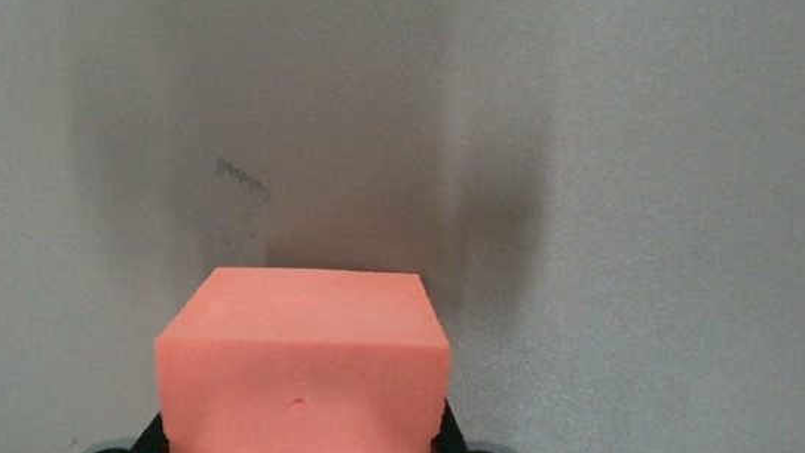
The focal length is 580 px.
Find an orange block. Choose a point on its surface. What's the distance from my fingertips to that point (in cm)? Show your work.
Where the fingertips would meet: at (310, 430), depth ≈ 16.4 cm
Orange block: at (303, 377), depth ≈ 11.9 cm
Forward = object depth − fingertip depth = 11.9 − 16.4 = -4.5 cm
Right of the fingertips ≈ 0.1 cm
Down from the fingertips ≈ -2.8 cm
Straight-line distance = √(forward² + right² + down²) = √((-4.5)² + 0.1² + (-2.8)²) = 5.3 cm
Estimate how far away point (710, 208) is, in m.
0.158
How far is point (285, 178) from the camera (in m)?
0.179
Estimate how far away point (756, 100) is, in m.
0.151
